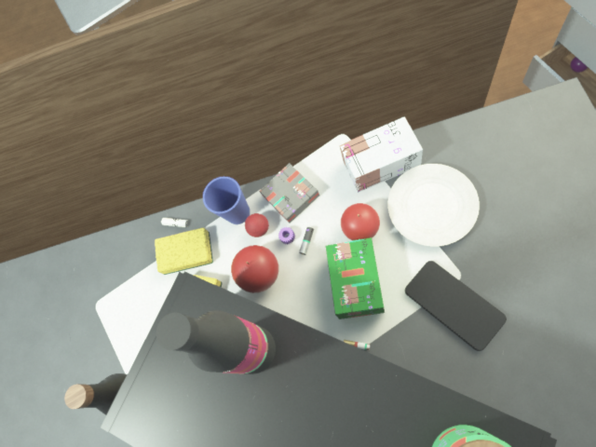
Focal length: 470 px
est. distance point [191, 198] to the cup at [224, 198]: 616 millimetres.
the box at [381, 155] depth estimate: 809 millimetres.
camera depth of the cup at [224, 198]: 879 millimetres.
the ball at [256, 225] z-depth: 837 millimetres.
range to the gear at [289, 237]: 843 millimetres.
